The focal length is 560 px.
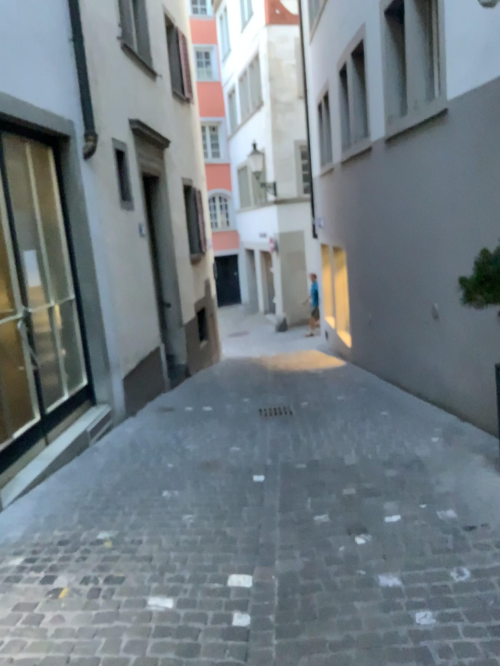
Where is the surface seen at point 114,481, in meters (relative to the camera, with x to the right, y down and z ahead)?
(-0.96, 1.11, 4.02)

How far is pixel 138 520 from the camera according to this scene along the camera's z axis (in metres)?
3.32

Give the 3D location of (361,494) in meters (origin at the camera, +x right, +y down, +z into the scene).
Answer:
(0.71, 1.05, 3.51)

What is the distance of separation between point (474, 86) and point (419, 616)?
382cm

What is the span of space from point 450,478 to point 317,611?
1677 mm

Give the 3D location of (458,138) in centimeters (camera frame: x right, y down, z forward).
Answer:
(170, -152, 456)

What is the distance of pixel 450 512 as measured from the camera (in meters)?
3.09

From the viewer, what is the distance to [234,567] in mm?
2701

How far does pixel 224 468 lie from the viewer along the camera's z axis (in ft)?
13.9

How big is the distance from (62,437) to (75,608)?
261 centimetres

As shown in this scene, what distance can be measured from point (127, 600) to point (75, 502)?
1358mm

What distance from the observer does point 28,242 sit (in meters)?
4.55

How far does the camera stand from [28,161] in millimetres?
4613

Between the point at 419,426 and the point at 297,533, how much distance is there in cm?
224

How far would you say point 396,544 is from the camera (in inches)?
110

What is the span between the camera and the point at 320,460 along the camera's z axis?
429 centimetres

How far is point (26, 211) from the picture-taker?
4516 millimetres

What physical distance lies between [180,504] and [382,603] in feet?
5.19
